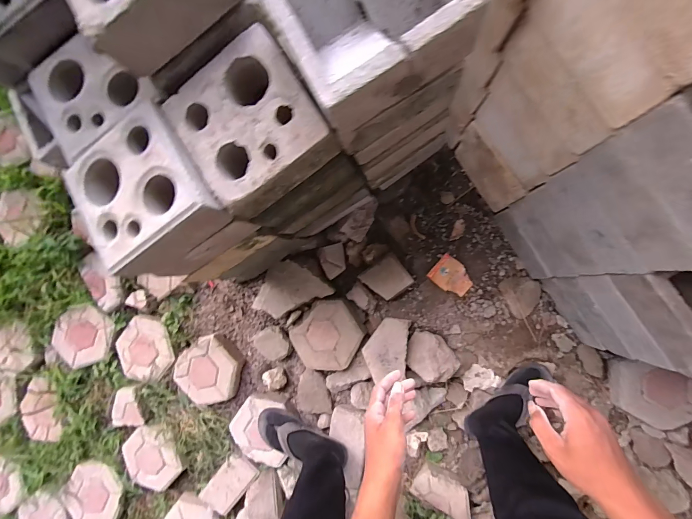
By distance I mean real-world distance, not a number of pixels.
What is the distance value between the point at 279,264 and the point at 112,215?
0.480m

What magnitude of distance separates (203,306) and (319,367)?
0.428m

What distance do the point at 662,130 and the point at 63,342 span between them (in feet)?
5.014

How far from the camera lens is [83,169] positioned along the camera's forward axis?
0.529 meters

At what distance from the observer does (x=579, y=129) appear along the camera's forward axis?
0.462 metres

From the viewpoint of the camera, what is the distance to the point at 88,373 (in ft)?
3.713

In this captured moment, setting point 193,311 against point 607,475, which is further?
point 193,311

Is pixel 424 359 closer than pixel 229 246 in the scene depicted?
No

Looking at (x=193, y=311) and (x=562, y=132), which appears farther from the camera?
(x=193, y=311)

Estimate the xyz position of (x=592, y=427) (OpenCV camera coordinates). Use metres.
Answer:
(0.280, 0.190, 0.373)

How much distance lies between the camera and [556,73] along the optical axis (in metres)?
0.444

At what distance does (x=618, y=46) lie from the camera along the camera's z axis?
1.139 ft

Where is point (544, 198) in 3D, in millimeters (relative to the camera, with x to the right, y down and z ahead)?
(389, -119, 645)

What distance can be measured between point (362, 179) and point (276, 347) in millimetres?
565

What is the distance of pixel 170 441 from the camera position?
1.049 metres

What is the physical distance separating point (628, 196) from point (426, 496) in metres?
0.903

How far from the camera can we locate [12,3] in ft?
1.682

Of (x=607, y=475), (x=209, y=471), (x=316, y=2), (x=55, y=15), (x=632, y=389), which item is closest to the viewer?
(x=607, y=475)

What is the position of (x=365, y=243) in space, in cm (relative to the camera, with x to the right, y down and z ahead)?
(5.7, -4.6, 95.9)

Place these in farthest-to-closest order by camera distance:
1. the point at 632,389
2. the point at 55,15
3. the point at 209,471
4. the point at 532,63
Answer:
the point at 209,471 > the point at 632,389 > the point at 55,15 > the point at 532,63

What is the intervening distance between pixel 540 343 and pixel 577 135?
615mm

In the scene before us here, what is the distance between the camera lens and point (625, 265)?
0.534 m

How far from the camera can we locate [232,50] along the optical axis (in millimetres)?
497
